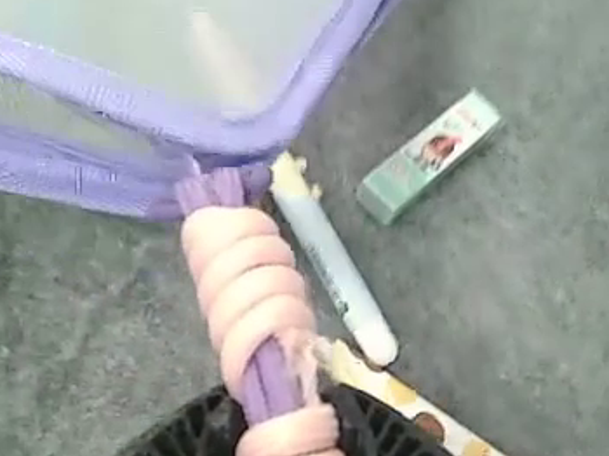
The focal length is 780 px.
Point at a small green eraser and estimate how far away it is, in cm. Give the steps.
Position in the image: (461, 129)
Edges: (412, 138), (444, 175)
Size in pixels = √((444 - 412)² + (175 - 138)²) = 49 px
Actual size ≈ 1.8 cm
Depth = focal length × actual size / size in pixels = 780 × 1.8 / 49 = 28.7 cm
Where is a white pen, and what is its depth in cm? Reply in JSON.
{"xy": [294, 199], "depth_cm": 27.7}
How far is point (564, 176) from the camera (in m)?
0.31
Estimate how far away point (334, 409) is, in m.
0.13
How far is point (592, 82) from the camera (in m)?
0.33
